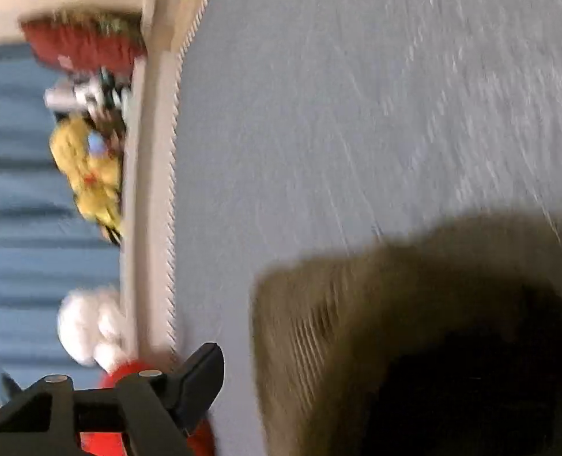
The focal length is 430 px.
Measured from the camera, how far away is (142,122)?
118.1 cm

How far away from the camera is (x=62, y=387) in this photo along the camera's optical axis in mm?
83

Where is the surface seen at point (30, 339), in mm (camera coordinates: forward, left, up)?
(1668, 1143, -479)

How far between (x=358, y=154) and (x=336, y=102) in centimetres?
4.2

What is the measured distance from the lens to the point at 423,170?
6.00 inches

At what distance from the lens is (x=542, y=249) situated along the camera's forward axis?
0.330 feet

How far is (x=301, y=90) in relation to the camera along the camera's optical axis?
0.276 m

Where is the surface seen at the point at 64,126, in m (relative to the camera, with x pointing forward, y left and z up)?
(1.288, 0.724, 0.342)

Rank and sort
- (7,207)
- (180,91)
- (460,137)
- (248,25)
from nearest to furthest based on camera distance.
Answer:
(460,137) → (248,25) → (180,91) → (7,207)

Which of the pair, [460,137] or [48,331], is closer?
[460,137]

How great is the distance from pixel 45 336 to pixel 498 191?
6.553 feet

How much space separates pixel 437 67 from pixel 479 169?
0.046 metres

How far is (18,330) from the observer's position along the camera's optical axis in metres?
1.650

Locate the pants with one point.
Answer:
(350, 361)

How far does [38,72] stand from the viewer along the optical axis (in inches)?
65.01

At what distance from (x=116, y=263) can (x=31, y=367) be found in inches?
25.49

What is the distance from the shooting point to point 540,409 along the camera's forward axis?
0.221 ft

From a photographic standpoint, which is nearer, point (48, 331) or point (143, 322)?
point (143, 322)
